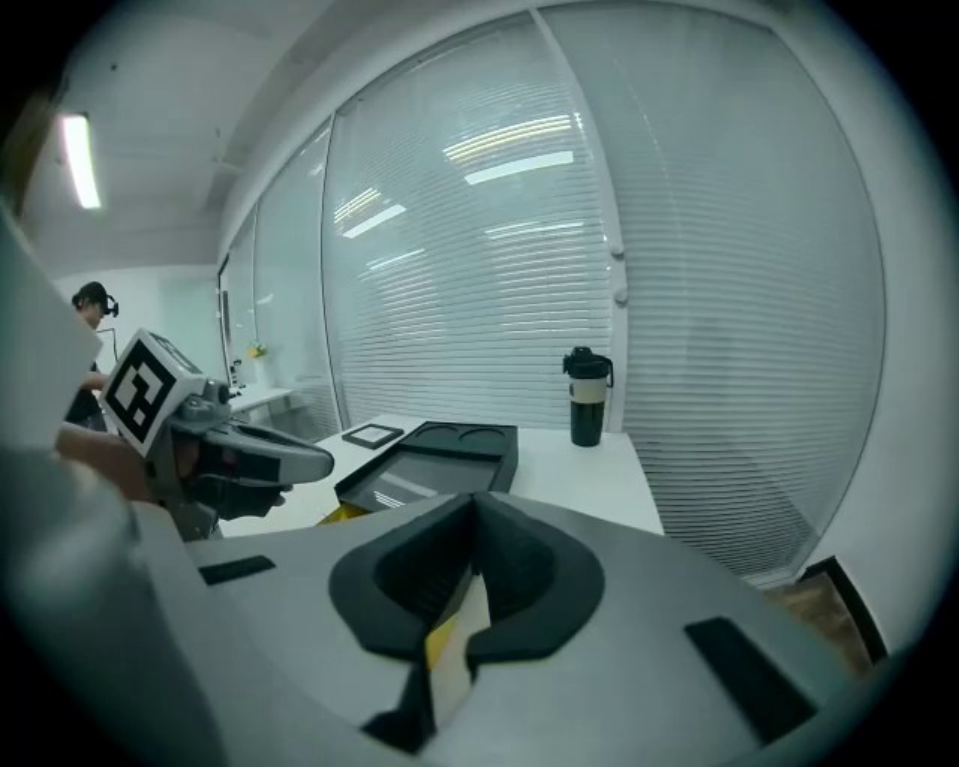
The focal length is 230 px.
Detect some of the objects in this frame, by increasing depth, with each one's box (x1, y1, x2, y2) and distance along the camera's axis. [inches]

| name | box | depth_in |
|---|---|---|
| yellow object | [318, 503, 367, 524] | 9.8 |
| black tray | [334, 421, 518, 512] | 14.0 |
| black tumbler | [563, 348, 614, 446] | 16.4 |

